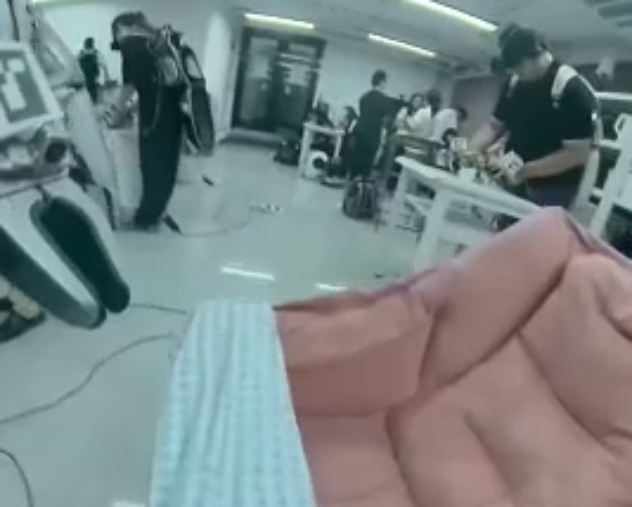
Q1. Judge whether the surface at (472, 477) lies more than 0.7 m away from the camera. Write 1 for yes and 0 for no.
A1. 0

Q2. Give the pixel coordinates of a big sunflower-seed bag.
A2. I can't see the big sunflower-seed bag here.

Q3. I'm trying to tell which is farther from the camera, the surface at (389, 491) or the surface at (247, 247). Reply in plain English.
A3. In this photo, of the surface at (389, 491) and the surface at (247, 247), the more distant one is the surface at (247, 247).

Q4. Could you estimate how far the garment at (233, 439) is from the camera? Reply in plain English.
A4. Seen from the camera, the garment at (233, 439) lies at a depth of 0.37 m.

